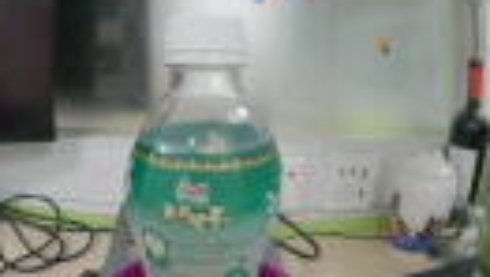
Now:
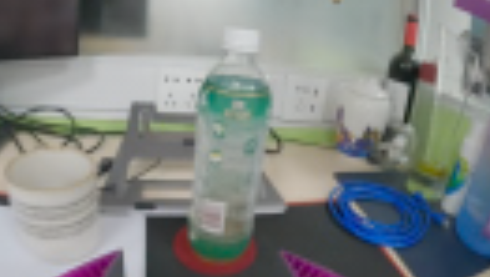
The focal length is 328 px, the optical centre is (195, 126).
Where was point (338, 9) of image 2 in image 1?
[387, 60]
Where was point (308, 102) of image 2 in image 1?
[355, 187]
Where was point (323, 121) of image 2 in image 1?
[373, 207]
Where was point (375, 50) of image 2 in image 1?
[434, 108]
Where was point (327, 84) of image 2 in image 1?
[378, 160]
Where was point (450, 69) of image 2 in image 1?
out of view
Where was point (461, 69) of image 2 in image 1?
out of view
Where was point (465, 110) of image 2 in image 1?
out of view
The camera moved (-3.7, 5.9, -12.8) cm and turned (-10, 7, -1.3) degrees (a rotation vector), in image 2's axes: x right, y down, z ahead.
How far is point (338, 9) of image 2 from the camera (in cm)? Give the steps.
In image 1: (387, 60)
Lens distortion: too large to triangulate
Depth by eye ≈ 56.6 cm
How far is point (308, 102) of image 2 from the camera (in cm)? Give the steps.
In image 1: (355, 187)
Lens distortion: too large to triangulate
Depth by eye ≈ 58.8 cm
